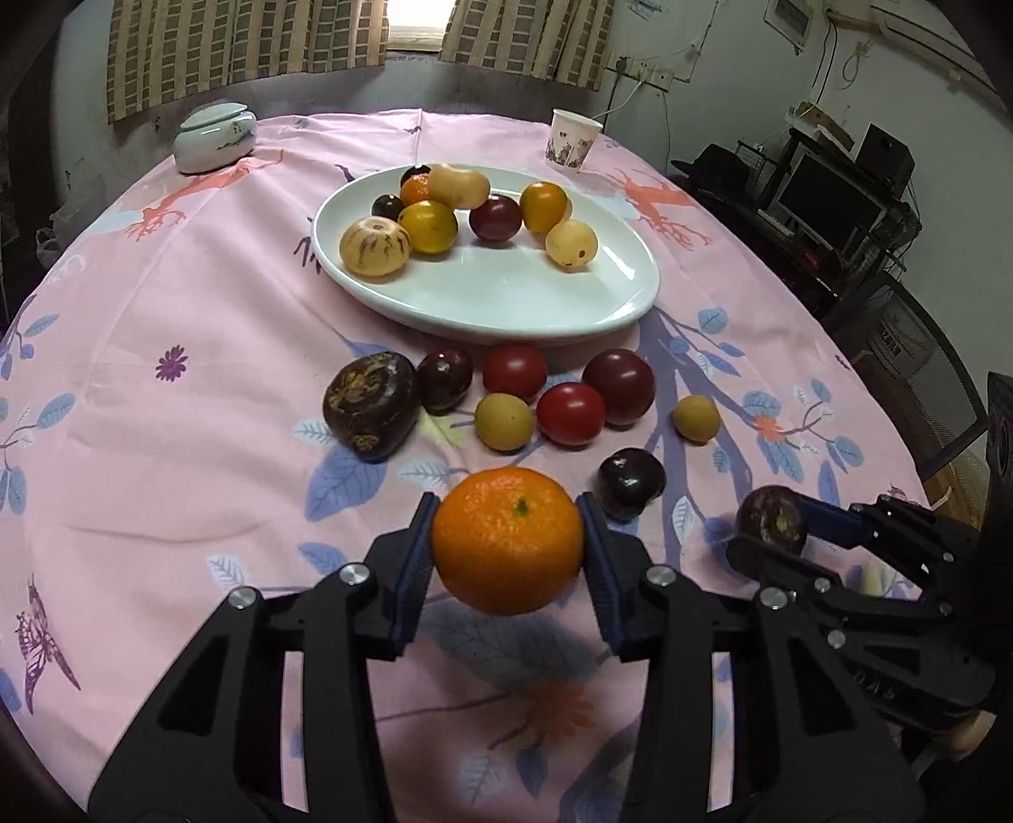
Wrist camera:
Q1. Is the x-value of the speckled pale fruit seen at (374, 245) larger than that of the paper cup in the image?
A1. no

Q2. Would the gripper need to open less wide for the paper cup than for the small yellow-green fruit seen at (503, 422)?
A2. no

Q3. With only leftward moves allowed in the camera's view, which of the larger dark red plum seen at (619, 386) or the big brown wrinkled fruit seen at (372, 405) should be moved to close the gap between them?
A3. the larger dark red plum

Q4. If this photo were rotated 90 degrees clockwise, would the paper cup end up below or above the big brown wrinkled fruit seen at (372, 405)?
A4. below

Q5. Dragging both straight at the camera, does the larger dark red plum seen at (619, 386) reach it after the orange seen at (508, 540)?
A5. yes

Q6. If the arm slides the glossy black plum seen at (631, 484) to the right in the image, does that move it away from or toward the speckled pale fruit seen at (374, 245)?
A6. away from

